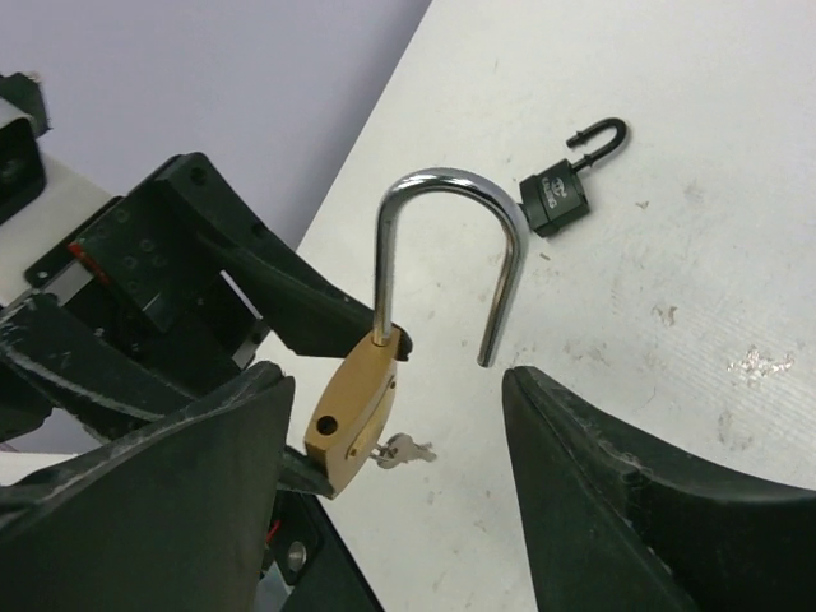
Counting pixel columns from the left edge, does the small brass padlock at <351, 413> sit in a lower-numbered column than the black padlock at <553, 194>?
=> yes
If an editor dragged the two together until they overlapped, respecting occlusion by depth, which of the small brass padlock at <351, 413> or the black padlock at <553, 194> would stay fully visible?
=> the small brass padlock
